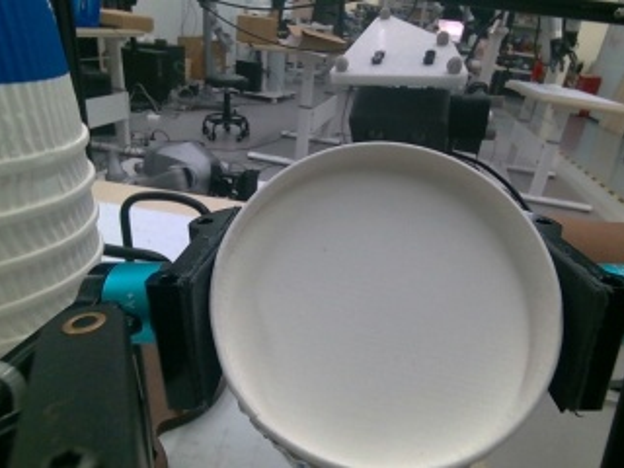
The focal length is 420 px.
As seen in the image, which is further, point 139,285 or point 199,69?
point 199,69

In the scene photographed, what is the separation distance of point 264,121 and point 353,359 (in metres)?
3.803

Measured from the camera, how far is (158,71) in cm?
363.4

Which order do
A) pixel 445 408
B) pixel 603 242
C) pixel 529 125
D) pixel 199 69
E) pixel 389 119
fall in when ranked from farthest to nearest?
pixel 199 69
pixel 529 125
pixel 603 242
pixel 389 119
pixel 445 408

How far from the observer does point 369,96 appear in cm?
17.1

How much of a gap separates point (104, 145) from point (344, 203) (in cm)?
287.4

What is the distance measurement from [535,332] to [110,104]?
2.748 metres

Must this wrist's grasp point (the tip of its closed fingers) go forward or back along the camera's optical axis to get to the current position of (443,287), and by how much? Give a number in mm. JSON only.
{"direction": "back", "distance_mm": 29}

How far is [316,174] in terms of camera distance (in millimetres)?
95

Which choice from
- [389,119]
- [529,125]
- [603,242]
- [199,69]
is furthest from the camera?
[199,69]

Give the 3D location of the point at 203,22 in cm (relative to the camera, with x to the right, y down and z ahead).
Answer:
(-100.9, -198.3, 399.8)

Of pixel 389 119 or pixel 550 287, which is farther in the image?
pixel 389 119

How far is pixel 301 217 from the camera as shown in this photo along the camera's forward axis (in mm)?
93

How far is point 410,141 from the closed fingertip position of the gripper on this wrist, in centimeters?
8.0

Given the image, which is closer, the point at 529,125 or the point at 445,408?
the point at 445,408

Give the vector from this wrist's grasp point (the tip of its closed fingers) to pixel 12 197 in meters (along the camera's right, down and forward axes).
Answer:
(-0.103, -0.018, 0.015)

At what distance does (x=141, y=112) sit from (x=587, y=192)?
3486mm

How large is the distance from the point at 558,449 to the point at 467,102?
0.271 meters

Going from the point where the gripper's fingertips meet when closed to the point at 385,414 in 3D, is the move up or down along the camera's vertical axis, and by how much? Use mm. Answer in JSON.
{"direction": "down", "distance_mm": 26}

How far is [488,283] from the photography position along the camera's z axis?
85 millimetres

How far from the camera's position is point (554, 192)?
124.92 inches

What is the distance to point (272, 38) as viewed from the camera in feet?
8.432

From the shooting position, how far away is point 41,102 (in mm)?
129

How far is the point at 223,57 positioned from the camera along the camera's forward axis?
4.000m

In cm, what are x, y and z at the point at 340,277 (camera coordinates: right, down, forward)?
(0.6, 0.9, 8.7)

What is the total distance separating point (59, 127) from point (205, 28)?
4.338m

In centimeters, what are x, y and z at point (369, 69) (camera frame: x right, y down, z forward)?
(2.3, -6.6, 16.7)
